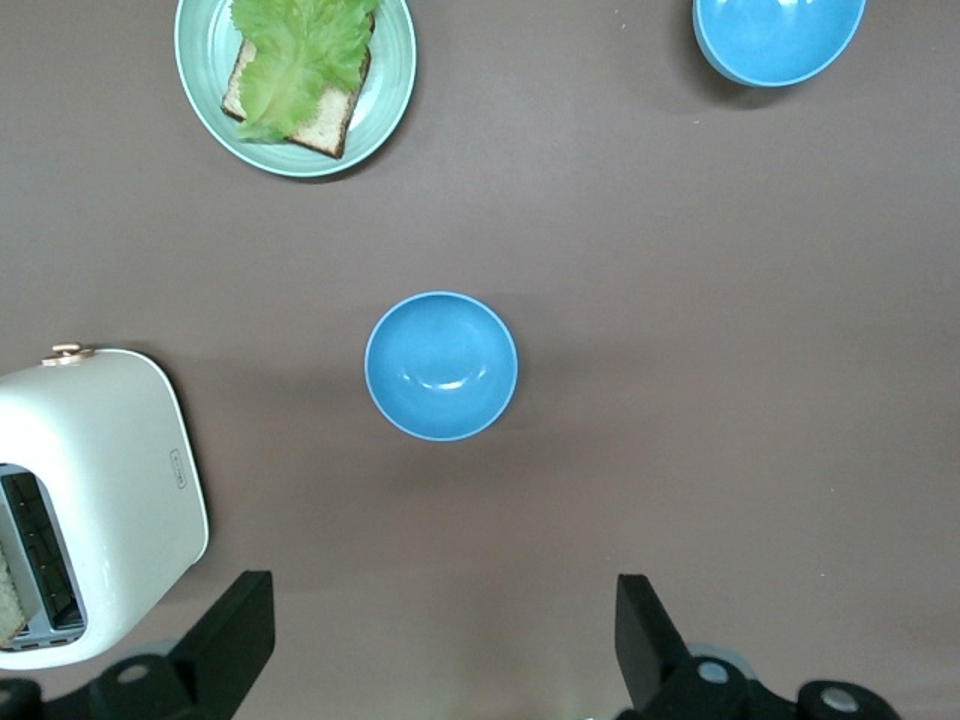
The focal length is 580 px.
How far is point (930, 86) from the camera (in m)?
0.509
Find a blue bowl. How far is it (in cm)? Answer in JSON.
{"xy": [440, 368], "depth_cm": 55.3}
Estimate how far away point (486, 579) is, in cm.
61.2
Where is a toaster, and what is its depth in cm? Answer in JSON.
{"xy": [89, 501], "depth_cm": 42.3}
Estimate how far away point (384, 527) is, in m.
0.598
